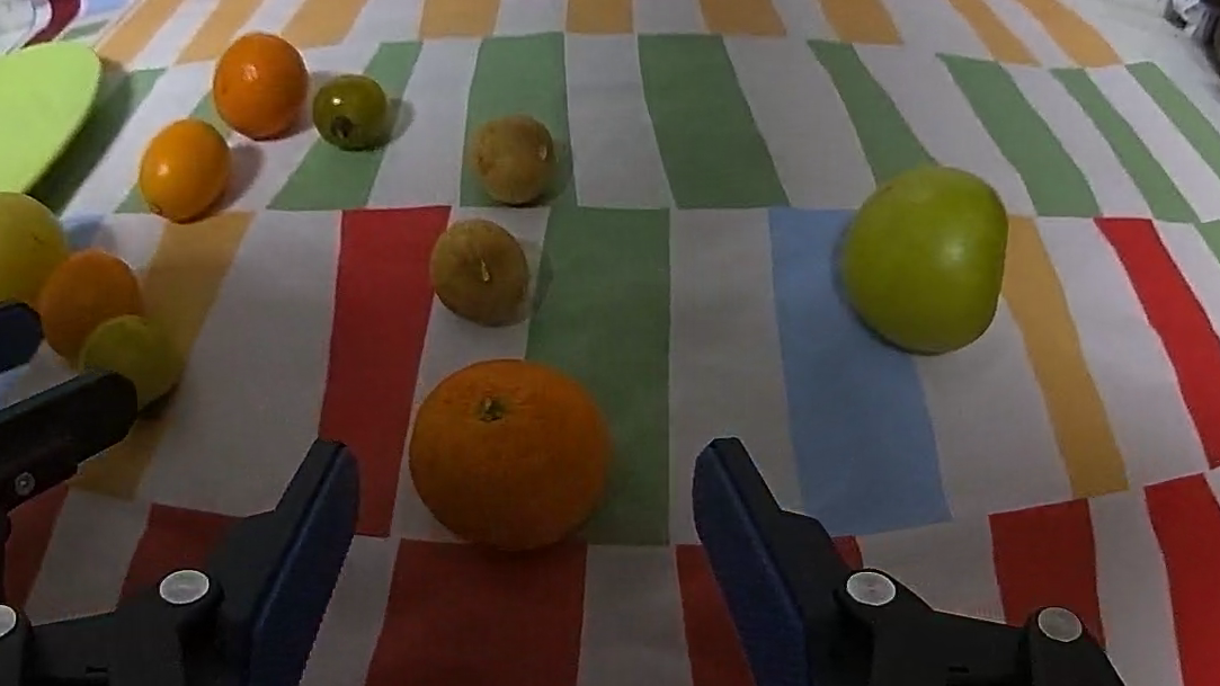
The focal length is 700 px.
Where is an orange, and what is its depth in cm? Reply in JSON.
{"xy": [510, 453], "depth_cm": 12.9}
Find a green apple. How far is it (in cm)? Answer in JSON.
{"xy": [927, 261], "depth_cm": 14.8}
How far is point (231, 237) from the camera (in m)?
0.22
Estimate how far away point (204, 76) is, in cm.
30.5
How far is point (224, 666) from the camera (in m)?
0.07
